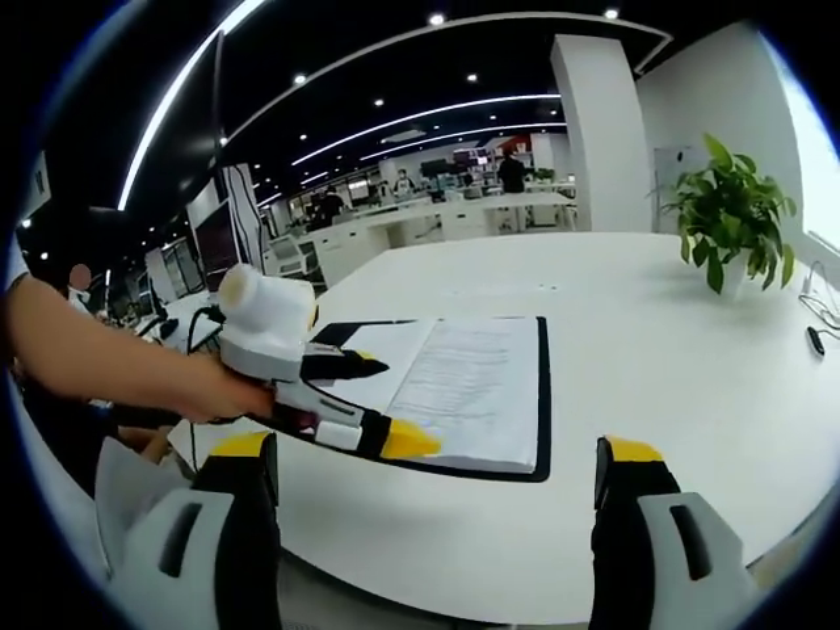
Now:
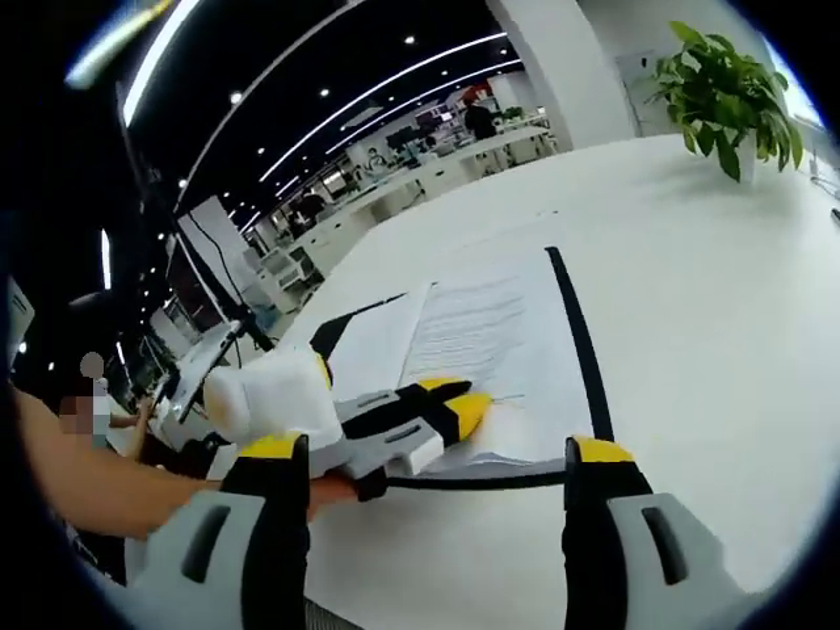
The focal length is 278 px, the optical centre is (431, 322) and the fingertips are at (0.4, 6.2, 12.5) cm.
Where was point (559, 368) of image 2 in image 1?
[523, 410]
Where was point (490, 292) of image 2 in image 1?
[484, 339]
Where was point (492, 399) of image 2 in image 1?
[469, 415]
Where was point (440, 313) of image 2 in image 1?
[441, 344]
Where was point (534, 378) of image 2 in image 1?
[504, 410]
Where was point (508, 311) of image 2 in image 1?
[495, 358]
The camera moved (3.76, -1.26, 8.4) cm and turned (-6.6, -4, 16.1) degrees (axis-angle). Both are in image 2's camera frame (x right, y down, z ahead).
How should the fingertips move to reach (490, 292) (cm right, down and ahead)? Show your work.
Same point in image 1: (484, 339)
Lens distortion: small
Corrected for the turn = (484, 339) rotated by (6.6, 4, -16.1) degrees = (503, 289)
Shift in x = 503 - 490 = 13 px
Pixels from centre = 503 - 431 = 72 px
Depth = (focal length * move right - pixels from centre * move ahead) / shift = (278 * 3.76 - 72 * 8.4) / 13 = (1045.28 - 604.8) / 13 = 440.48 / 13 = 33.9 cm
Right of the camera ~ 7.3 cm
Down from the camera ~ -3.9 cm
Offset = (right, down, depth) - fingertips = (7.3, -3.9, 33.9) - (0.4, 6.2, 12.5) = (6.9, -10.1, 21.4) cm
Between the fingers? no
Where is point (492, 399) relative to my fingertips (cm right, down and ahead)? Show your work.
Same point in image 1: (469, 415)
Lens distortion: small
Corrected for the turn = (469, 415) rotated by (6.6, 4, -16.1) degrees = (507, 366)
Shift in y = 366 - 399 = -33 px
Pixels from centre = 366 - 322 = 44 px
Depth = (focal length * move down - pixels from centre * move ahead) / shift = (278 * (-1.26) - 44 * 8.4) / (-33) = (-350.28 - 369.6) / (-33) = -719.88 / (-33) = 21.8 cm
Right of the camera ~ 5.1 cm
Down from the camera ~ 6.3 cm
Offset = (right, down, depth) - fingertips = (5.1, 6.3, 21.8) - (0.4, 6.2, 12.5) = (4.7, 0.1, 9.3) cm
Between the fingers? no
